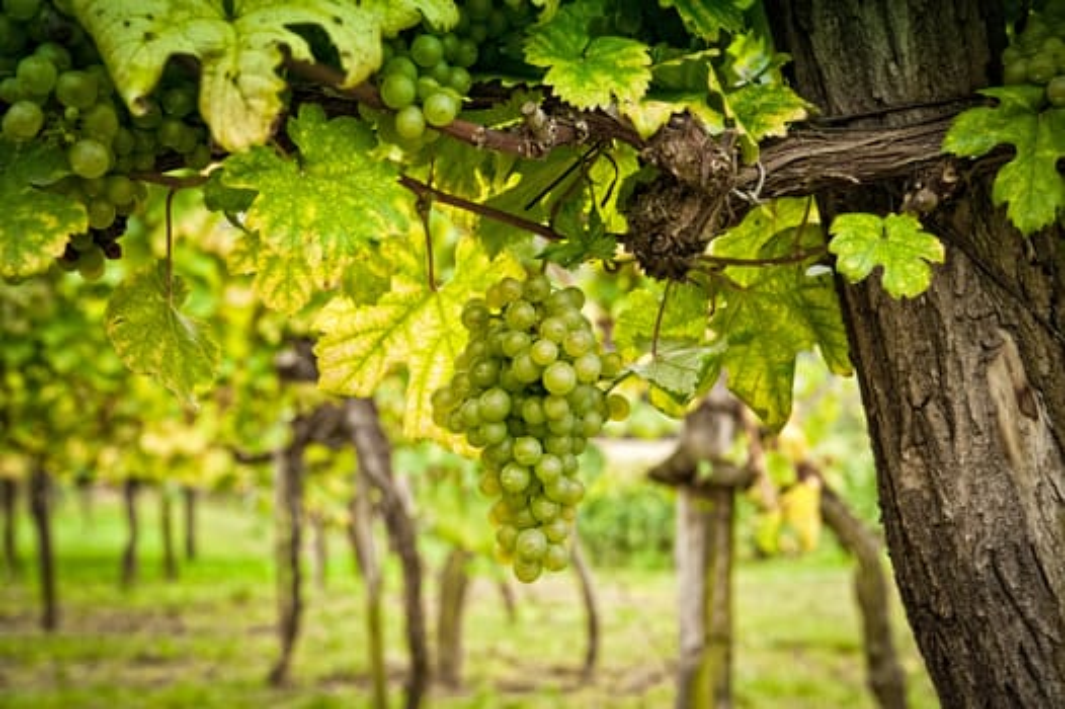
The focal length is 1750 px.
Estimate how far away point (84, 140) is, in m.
0.84
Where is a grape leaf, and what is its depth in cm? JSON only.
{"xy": [405, 335], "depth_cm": 107.8}
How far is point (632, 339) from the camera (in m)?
1.09
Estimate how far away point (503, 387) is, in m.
0.98
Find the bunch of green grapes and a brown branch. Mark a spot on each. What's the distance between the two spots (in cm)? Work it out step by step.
Bunch of green grapes: pixel (531, 412), depth ≈ 97.1 cm
Brown branch: pixel (478, 207), depth ≈ 98.1 cm
Difference in the image plane ≈ 11.8 cm
Depth difference = 98.1 - 97.1 = 1.0 cm
Straight-line distance = sqrt(difference in the image plane^2 + depth difference^2) = sqrt(11.8^2 + 1.0^2) = 11.8 cm
